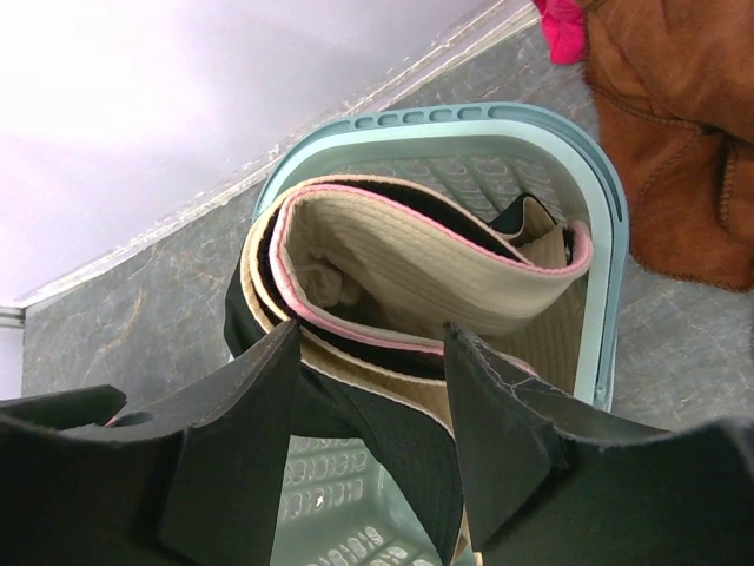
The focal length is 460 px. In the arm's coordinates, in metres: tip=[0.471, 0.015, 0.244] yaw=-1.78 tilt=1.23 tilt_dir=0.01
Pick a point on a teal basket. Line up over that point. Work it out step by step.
Teal basket: pixel (483, 153)
Where the gripper would land: (371, 336)
Offset right in the picture: about 0.022 m
Offset up in the picture: about 0.095 m
Picture right, in the arm's axes = (cos(yaw), sin(yaw)) = (cos(-1.78), sin(-1.78)) = (-0.208, -0.978)
Picture up, in the arm's axes = (-sin(yaw), cos(yaw)) = (0.978, -0.208)
Move = offset right * picture right + offset up * picture up = 0.022 * (-0.208, -0.978) + 0.095 * (0.978, -0.208) = (0.088, -0.041) m
Target = tip + move = (0.471, 0.015) + (0.088, -0.041) = (0.559, -0.026) m
Length of the move = sqrt(0.088^2 + (-0.041)^2) = 0.097 m
Lined up to begin with (within 0.02 m)? 0.097 >= 0.02, so no
